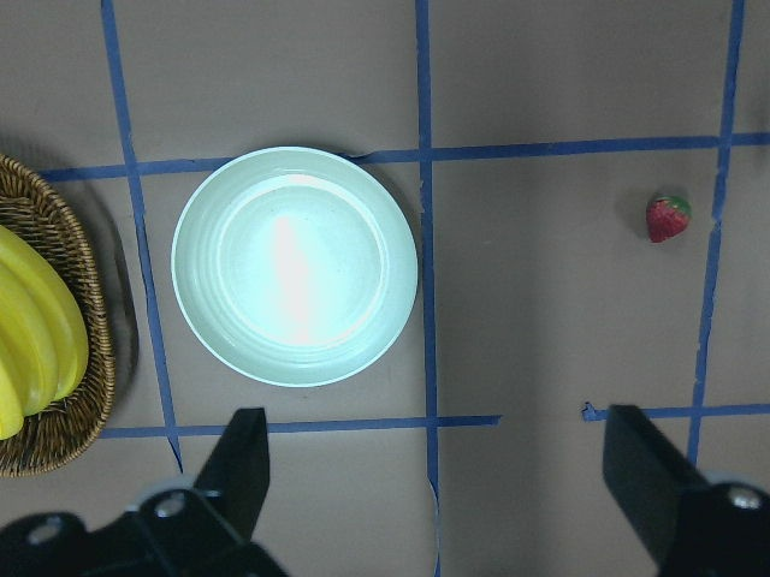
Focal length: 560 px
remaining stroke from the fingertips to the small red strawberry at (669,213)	29.4 cm
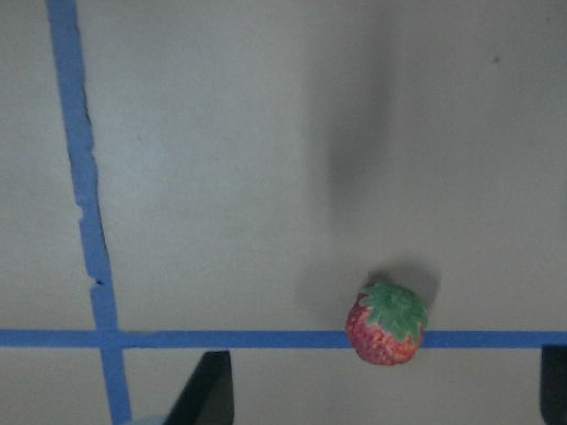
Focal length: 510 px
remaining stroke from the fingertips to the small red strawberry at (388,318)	4.0 cm
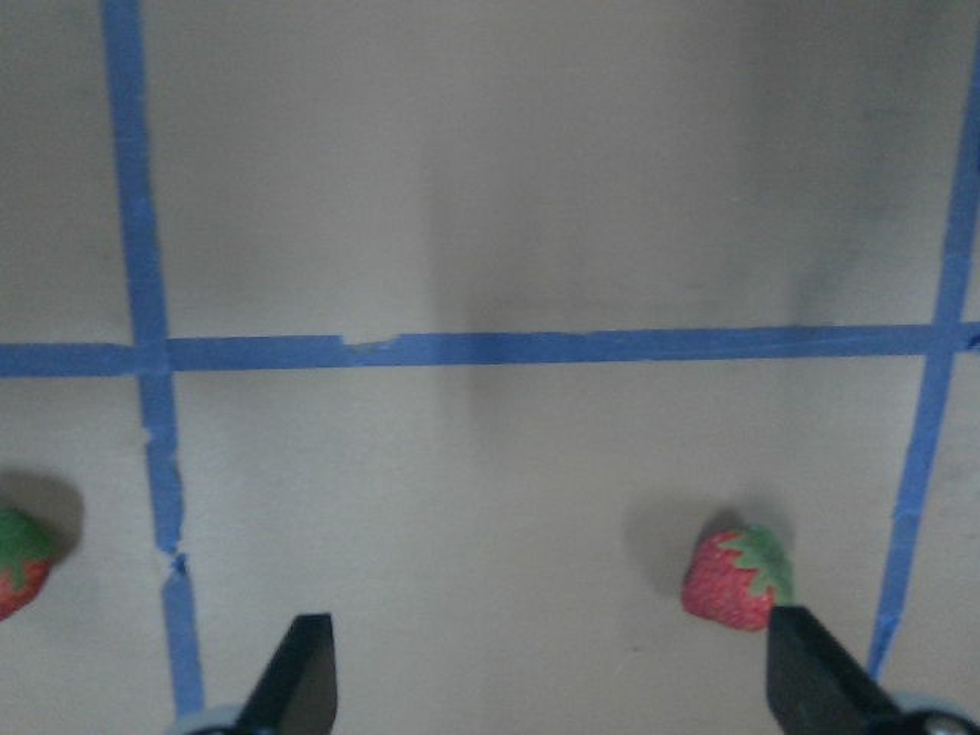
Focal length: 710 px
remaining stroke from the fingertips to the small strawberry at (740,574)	5.2 cm
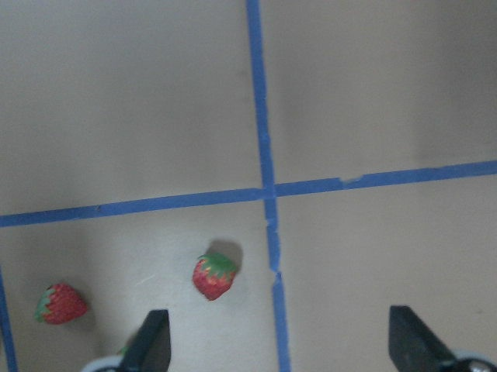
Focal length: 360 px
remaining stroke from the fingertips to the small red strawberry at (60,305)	10.9 cm
